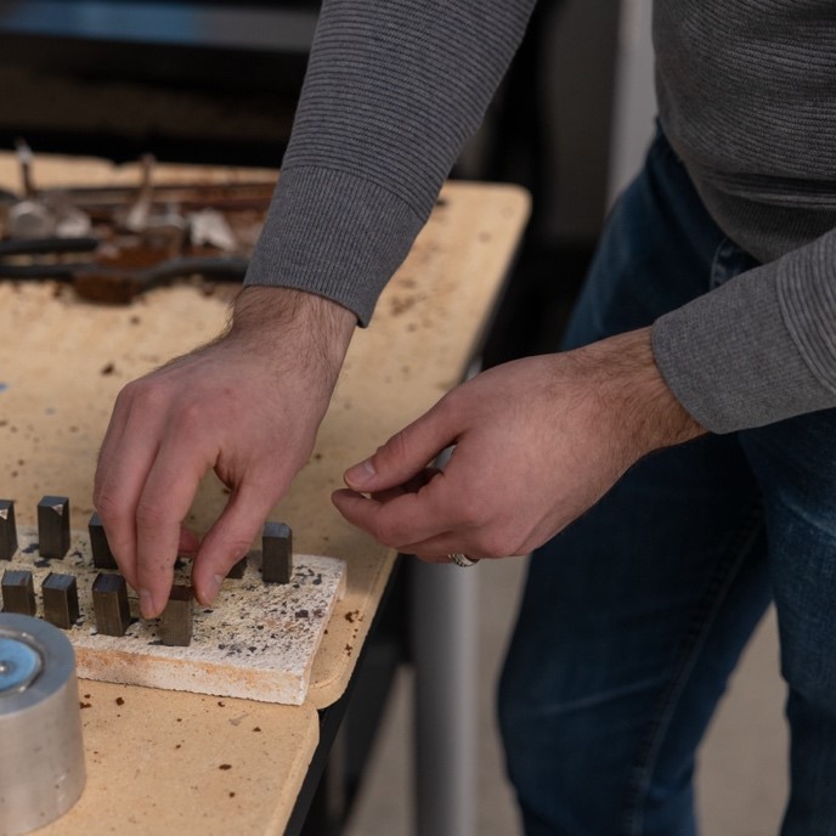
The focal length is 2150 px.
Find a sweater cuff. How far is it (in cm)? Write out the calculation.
Position in the image: (333, 238)
Edges: (260, 237), (412, 239)
Apparent size = √((412 - 260)² + (239 - 237)²) = 152 px
Actual size ≈ 8.0 cm
Distance = focal length × actual size / apparent size = 2150 × 8.0 / 152 = 113.2 cm
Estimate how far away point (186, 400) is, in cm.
105.9
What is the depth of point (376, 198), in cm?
114.3
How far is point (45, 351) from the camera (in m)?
1.34
